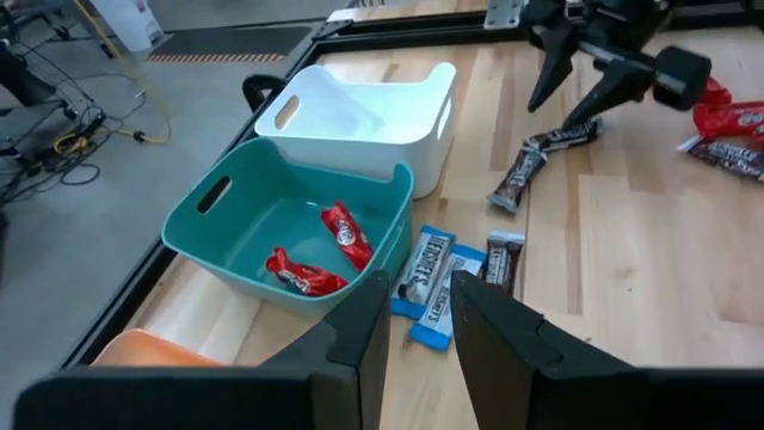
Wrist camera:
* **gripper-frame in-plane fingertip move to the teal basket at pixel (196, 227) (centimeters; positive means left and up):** [19, -8]
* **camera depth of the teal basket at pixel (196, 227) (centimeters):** 36
